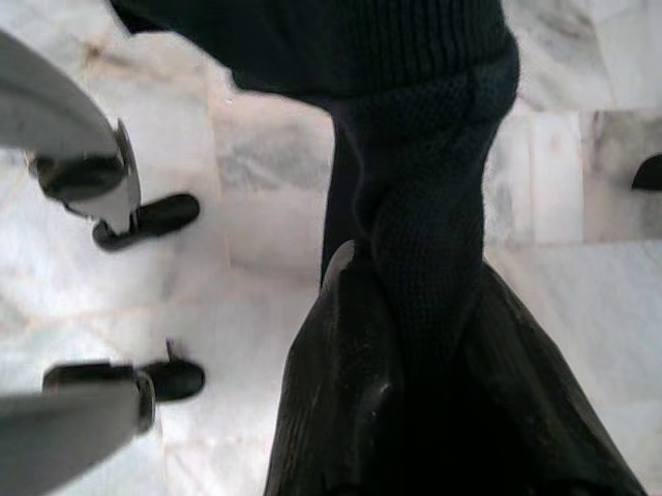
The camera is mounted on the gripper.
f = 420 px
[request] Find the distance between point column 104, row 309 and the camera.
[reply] 70.0 cm.
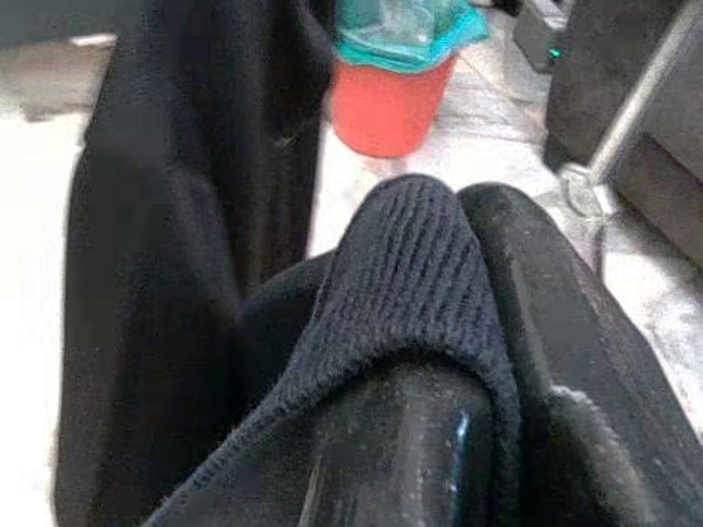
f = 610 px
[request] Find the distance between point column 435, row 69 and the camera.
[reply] 93.8 cm.
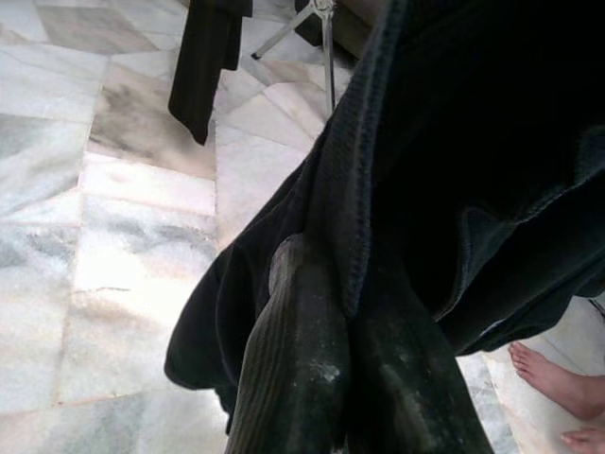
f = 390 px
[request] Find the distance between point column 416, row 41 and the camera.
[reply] 6.9 cm.
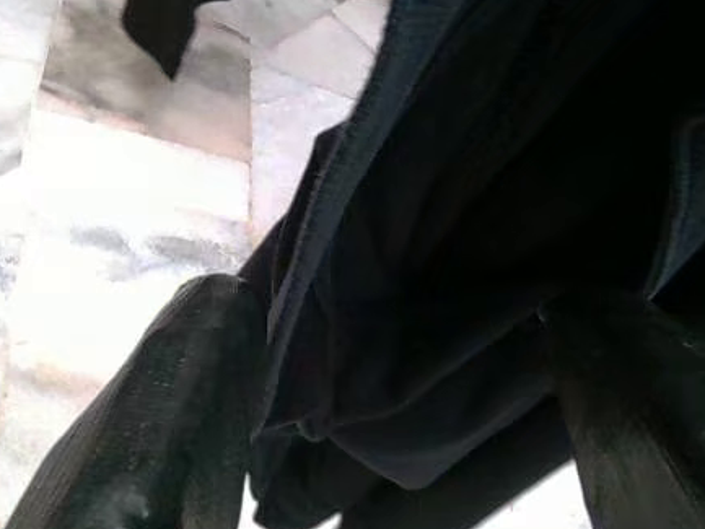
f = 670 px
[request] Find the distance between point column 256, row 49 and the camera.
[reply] 113.0 cm.
